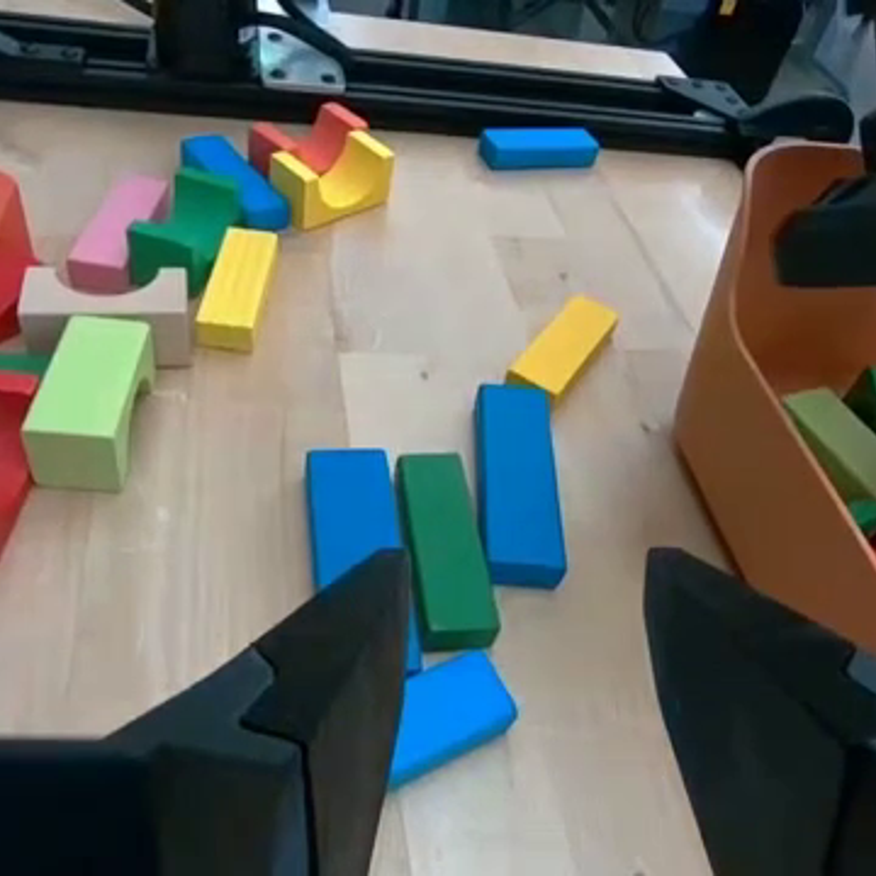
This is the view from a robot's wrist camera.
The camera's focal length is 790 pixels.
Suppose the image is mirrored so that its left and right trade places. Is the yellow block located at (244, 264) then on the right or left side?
right
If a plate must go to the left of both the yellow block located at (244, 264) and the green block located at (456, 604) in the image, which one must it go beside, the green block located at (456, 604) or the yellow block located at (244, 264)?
the yellow block
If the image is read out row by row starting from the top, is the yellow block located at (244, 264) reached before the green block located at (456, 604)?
yes
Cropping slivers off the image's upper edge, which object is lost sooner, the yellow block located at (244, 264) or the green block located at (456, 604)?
the yellow block
